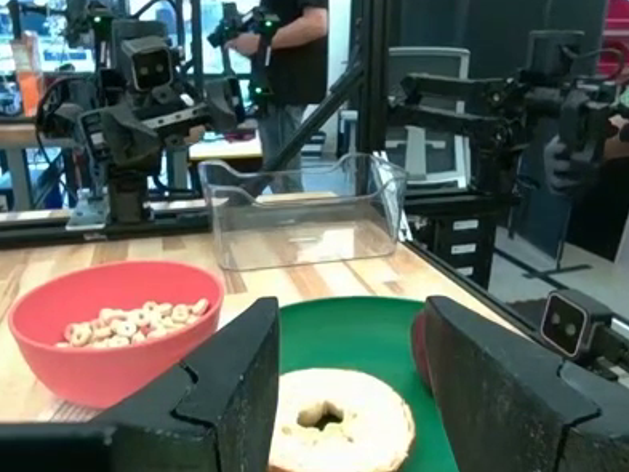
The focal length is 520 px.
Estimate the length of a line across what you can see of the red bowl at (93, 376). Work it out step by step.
Real size ≈ 14.8 cm
Edge pixels: (31, 368), (214, 276)
Size in the image = √((214 − 31)² + (368 − 276)²) = 205 px
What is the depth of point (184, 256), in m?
0.678
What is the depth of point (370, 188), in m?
0.781
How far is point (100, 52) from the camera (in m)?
0.622
